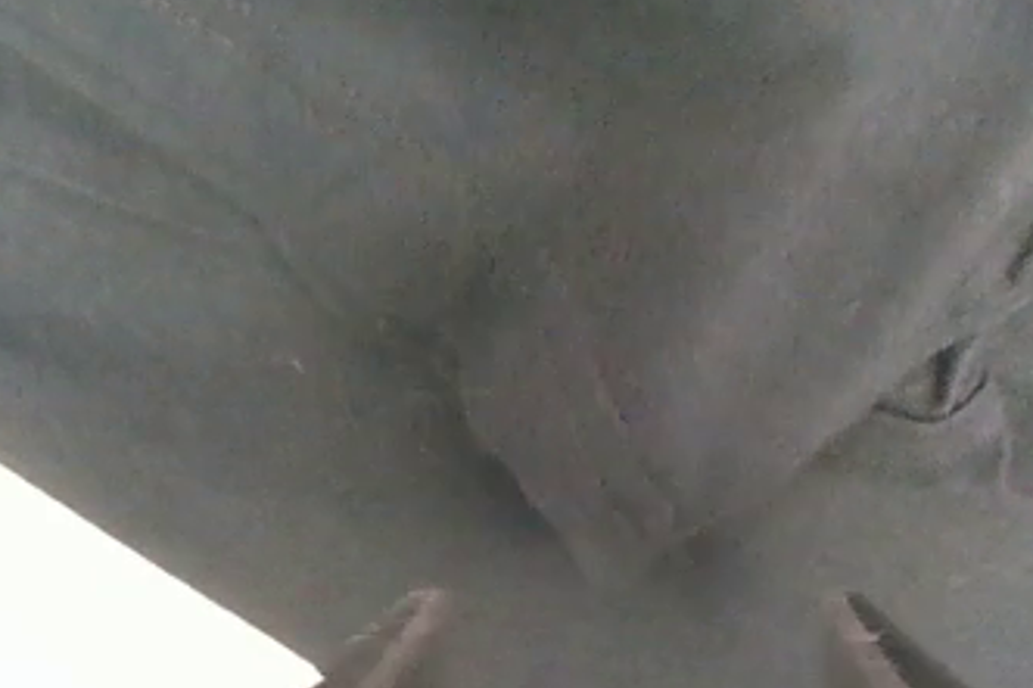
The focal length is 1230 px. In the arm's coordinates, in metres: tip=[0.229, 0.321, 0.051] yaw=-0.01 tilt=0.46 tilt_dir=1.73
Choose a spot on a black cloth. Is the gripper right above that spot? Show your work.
Black cloth: at (275, 107)
Where the gripper would land: (658, 490)
Error right in the image ~ -0.052 m
Error up in the image ~ 0.055 m
Image right, in the arm's axes = (cos(yaw), sin(yaw)) = (cos(-0.01), sin(-0.01)) = (1.000, -0.010)
Image up, in the arm's axes = (-sin(yaw), cos(yaw)) = (0.010, 1.000)
Move = error right * image right + error up * image up = -0.052 * (1.000, -0.010) + 0.055 * (0.010, 1.000) = (-0.051, 0.056) m
Goal = tip + move = (0.229, 0.321) + (-0.051, 0.056) = (0.178, 0.377) m
Distance to move = sqrt((-0.051)**2 + 0.056**2) = 0.076 m
Lined up (within 0.02 m)? 0.076 >= 0.02, so no
